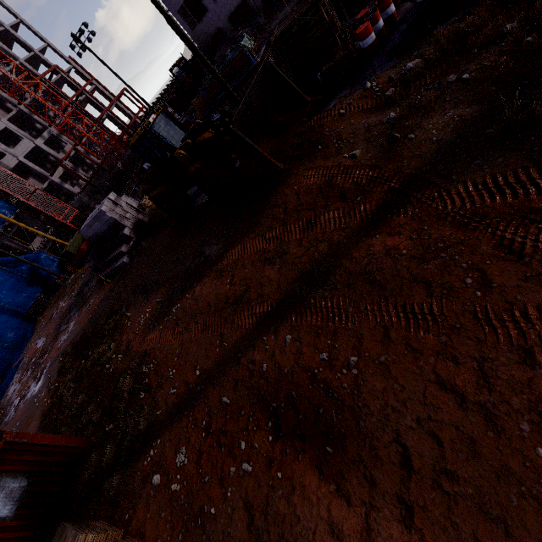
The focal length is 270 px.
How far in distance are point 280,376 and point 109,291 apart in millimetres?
16076

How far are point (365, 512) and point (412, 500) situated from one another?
0.69 meters

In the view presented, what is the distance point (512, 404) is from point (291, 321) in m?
4.01

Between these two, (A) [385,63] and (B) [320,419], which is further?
(A) [385,63]

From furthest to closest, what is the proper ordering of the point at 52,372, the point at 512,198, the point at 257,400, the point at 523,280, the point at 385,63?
the point at 52,372 > the point at 385,63 > the point at 257,400 > the point at 512,198 > the point at 523,280

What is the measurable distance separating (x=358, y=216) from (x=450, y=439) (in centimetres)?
479

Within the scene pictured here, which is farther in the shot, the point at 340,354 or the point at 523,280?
the point at 340,354

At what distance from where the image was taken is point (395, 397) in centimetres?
432

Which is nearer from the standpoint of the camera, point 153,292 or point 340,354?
point 340,354

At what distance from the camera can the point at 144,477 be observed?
711 cm

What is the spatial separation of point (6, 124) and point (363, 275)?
54.9 m

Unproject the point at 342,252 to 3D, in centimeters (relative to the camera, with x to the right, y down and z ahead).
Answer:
(169, -43, 640)

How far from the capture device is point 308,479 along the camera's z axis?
458 cm

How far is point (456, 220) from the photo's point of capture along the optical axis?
5.07 m

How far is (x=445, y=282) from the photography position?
4668 mm

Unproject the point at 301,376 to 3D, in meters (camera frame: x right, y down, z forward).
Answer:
(0.62, 2.17, 5.58)

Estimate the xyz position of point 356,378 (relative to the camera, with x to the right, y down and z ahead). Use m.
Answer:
(1.52, 1.92, 4.85)

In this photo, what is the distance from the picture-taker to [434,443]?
3.75 metres

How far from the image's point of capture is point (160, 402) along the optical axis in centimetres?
833

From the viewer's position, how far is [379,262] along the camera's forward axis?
5.59 meters

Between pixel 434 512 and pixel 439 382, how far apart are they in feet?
5.24

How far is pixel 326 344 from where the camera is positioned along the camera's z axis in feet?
18.3

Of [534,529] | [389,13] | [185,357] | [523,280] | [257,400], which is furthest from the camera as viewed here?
[389,13]
